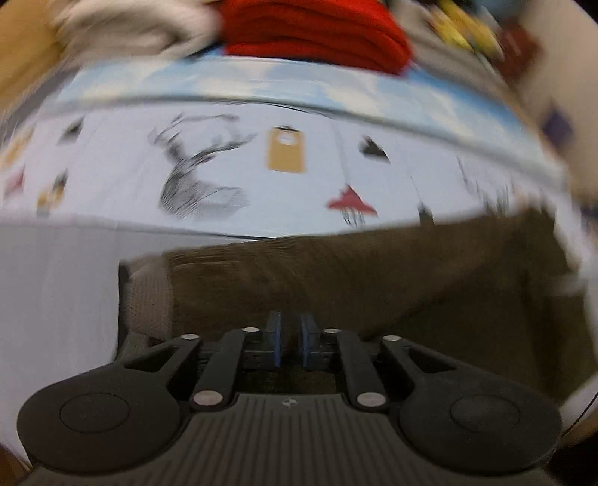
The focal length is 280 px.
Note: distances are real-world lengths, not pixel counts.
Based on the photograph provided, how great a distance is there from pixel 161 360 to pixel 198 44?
0.81m

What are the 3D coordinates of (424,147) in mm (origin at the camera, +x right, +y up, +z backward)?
(295, 226, -533)

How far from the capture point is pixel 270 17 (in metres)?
0.55

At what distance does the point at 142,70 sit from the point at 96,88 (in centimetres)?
14.0

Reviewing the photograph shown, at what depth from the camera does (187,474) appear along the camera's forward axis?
3.5 centimetres

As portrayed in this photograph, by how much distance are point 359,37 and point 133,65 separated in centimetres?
65.5

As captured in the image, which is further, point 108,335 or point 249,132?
point 249,132

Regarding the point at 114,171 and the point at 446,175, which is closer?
the point at 114,171

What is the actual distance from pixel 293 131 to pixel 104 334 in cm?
43.5

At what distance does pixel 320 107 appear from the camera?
21.25 inches

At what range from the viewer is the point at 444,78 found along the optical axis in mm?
916

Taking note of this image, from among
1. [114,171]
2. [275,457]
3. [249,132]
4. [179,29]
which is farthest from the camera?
[179,29]

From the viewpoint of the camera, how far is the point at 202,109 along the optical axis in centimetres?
47.5

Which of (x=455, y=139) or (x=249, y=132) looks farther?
(x=455, y=139)

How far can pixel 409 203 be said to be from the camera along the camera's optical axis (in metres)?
0.42

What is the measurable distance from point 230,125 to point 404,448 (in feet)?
1.67

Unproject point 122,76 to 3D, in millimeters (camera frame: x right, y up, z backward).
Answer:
(-454, 468, -536)

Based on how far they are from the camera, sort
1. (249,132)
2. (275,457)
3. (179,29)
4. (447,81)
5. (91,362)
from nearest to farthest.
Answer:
1. (275,457)
2. (91,362)
3. (249,132)
4. (179,29)
5. (447,81)

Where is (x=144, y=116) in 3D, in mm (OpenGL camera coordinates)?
(-288, 264, -446)

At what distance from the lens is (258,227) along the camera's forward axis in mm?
348

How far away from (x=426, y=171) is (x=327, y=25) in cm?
49.3

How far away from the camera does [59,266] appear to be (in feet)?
0.87

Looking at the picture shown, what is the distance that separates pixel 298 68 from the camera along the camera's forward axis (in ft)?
2.11
